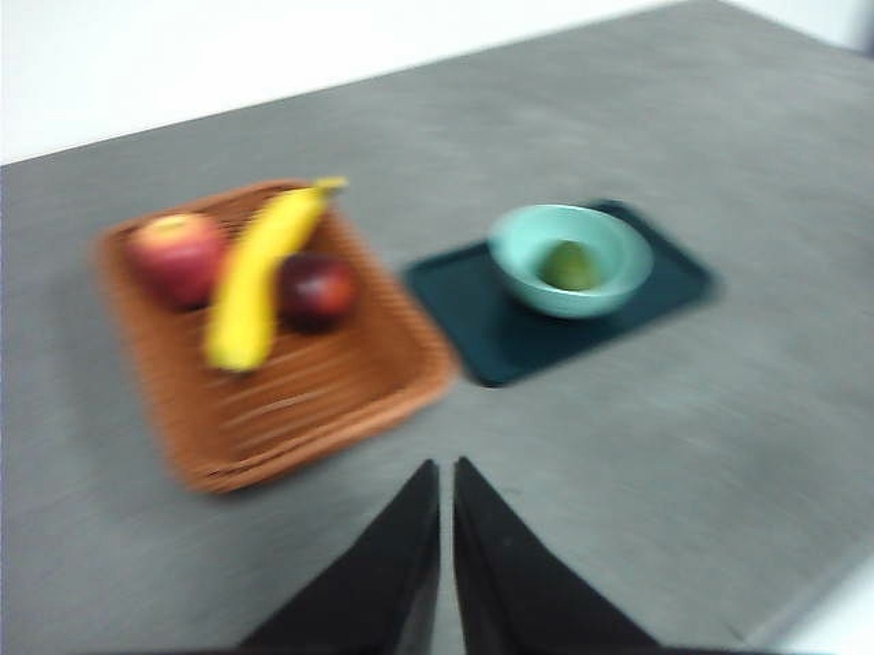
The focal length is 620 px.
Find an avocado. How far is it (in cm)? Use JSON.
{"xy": [568, 269], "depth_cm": 52.6}
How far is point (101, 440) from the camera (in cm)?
46.2
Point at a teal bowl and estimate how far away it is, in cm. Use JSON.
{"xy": [523, 238], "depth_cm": 56.6}
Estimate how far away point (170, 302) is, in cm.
52.5
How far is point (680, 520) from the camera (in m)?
0.42
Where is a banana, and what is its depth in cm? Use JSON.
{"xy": [241, 321], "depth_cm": 48.0}
